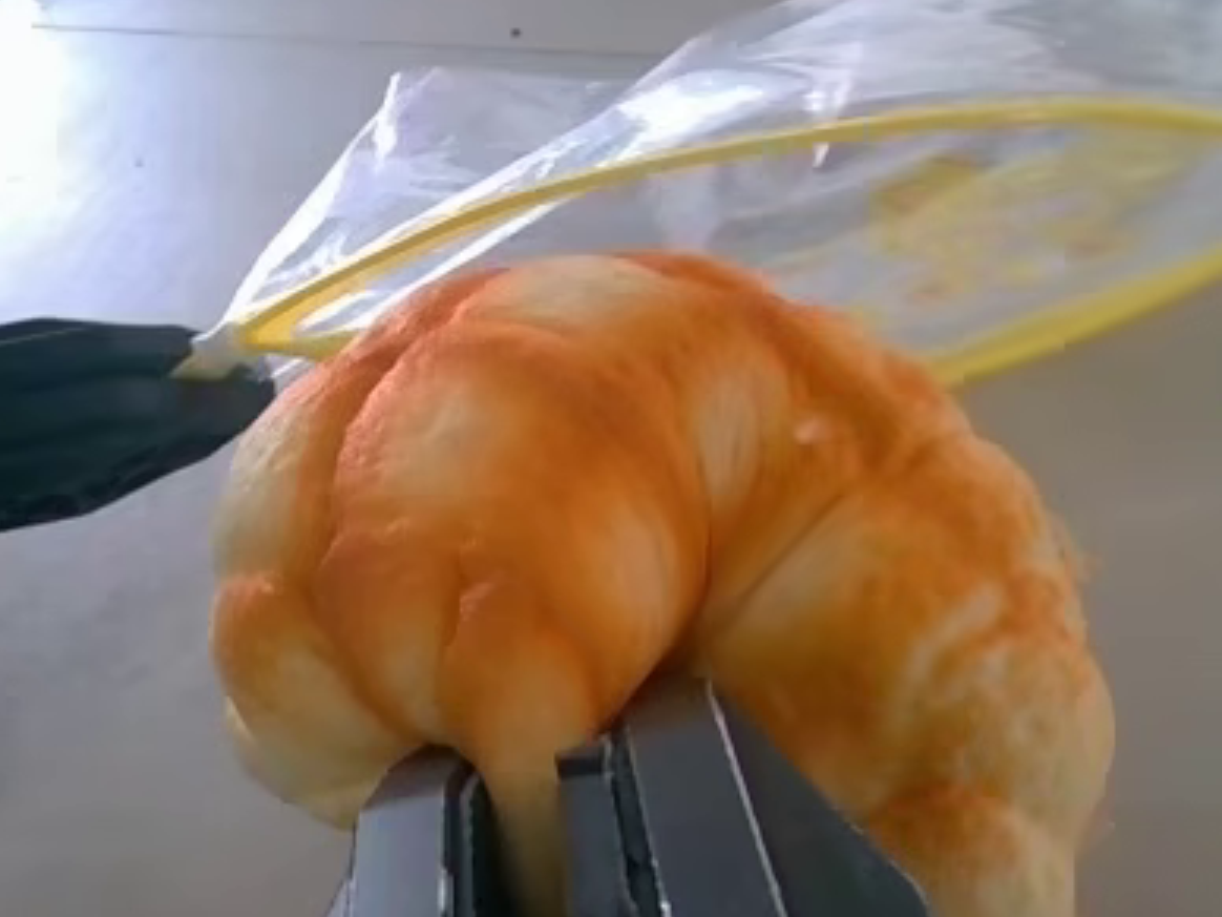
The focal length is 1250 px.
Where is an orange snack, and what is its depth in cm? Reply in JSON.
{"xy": [666, 568], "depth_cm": 9.0}
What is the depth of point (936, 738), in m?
0.094
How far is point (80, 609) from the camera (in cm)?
25.7
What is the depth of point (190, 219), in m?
0.378
